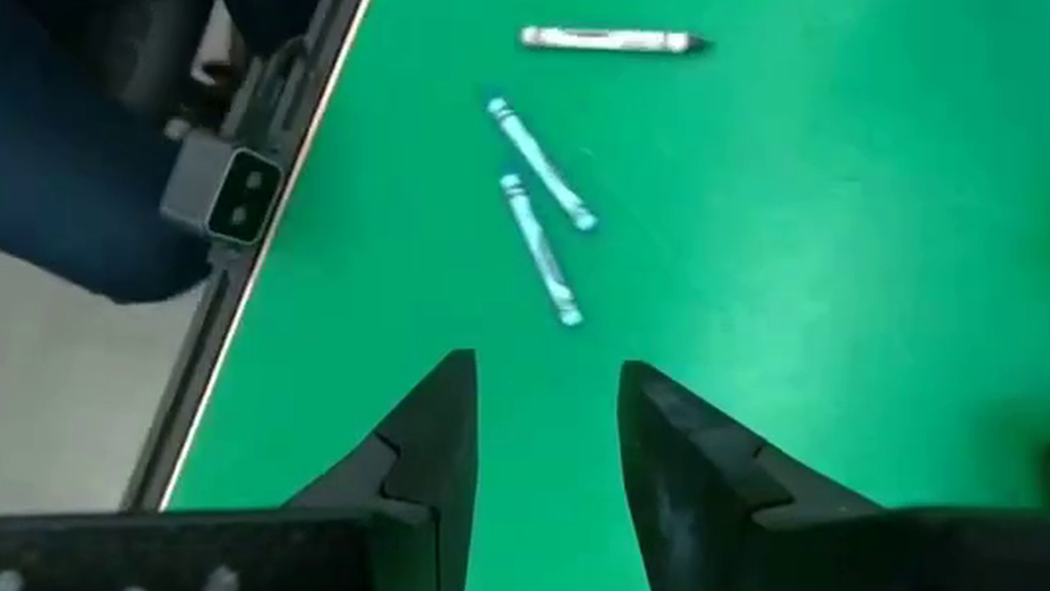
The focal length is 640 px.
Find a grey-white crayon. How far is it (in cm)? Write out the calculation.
Location: (611, 42)
Edges: (519, 37), (706, 43)
Apparent size = sqrt((706 - 519)**2 + (43 - 37)**2) = 187 px
Actual size ~ 9.1 cm
Depth = focal length * actual size / apparent size = 640 * 9.1 / 187 = 31.1 cm
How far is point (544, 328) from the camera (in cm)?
31.0
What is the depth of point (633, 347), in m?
0.304
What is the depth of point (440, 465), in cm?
6.9
